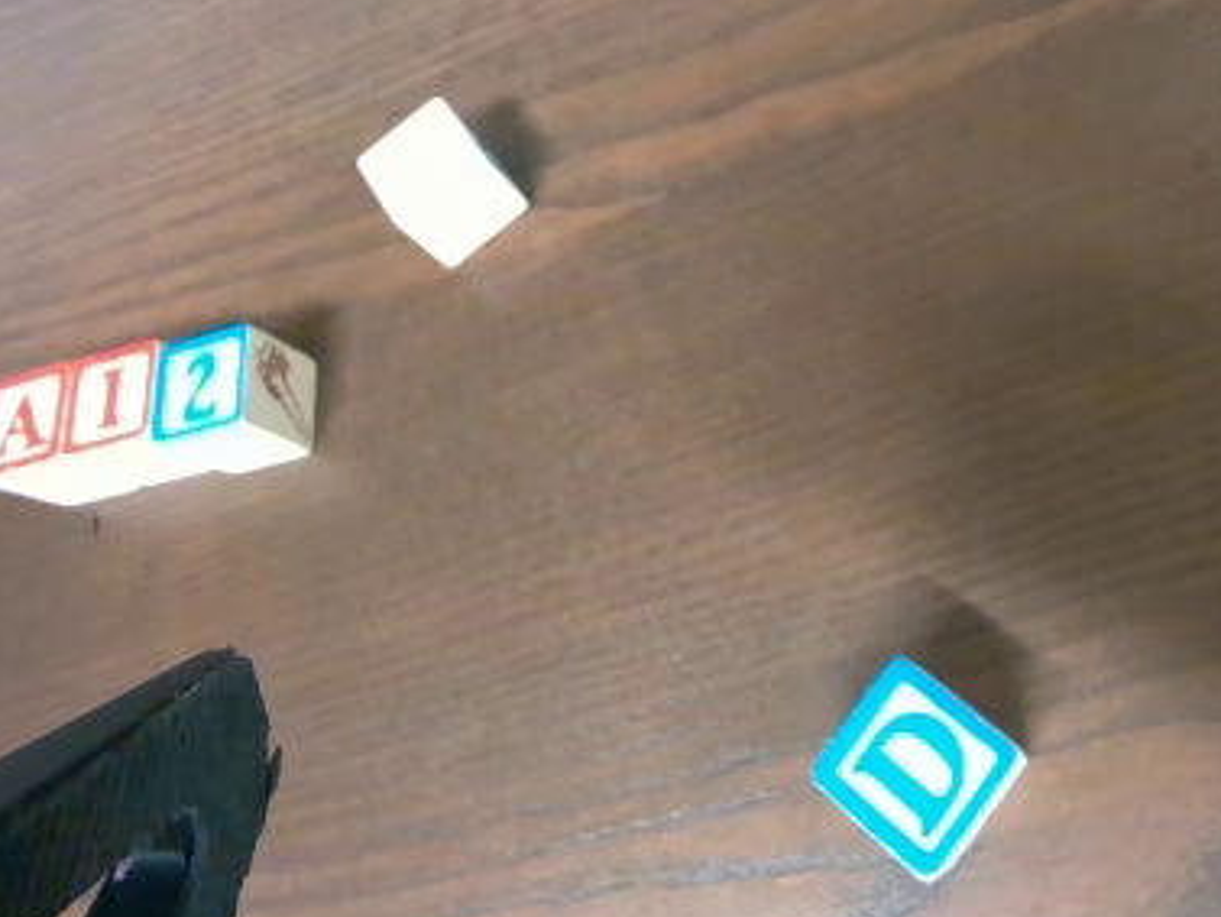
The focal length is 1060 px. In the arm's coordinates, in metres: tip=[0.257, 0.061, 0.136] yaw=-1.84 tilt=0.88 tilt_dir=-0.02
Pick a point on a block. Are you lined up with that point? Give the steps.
Block: at (918, 769)
Going straight down, the gripper lands at: (941, 774)
Offset right in the image ≈ -0.004 m
Offset up in the image ≈ 0.001 m
Image right, in the arm's axes = (cos(yaw), sin(yaw)) = (cos(-1.84), sin(-1.84)) = (-0.266, -0.964)
Image up, in the arm's axes = (-sin(yaw), cos(yaw)) = (0.964, -0.266)
Move = offset right · image right + offset up · image up = -0.004 · (-0.266, -0.964) + 0.001 · (0.964, -0.266) = (0.002, 0.004) m
New position = tip + move = (0.257, 0.061) + (0.002, 0.004) = (0.259, 0.065) m
Distance to move = √(0.002² + 0.004²) = 0.004 m
Lined up (within 0.02 m)? 0.004 < 0.02, so yes
